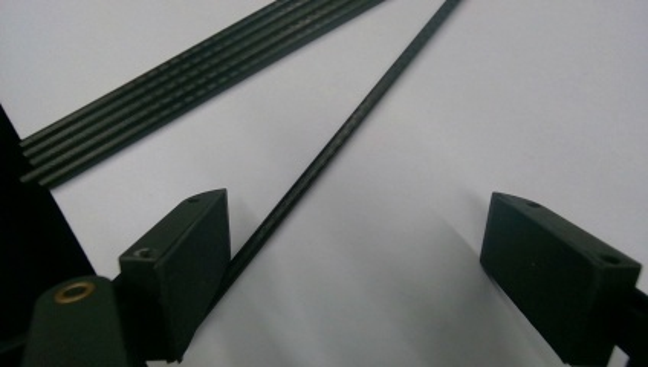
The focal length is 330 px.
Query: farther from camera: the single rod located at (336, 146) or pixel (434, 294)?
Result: That's the single rod located at (336, 146).
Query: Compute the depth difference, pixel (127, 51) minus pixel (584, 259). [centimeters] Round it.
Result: Depth difference is 8 cm.
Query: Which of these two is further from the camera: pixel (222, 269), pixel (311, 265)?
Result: Pixel (311, 265), by depth.
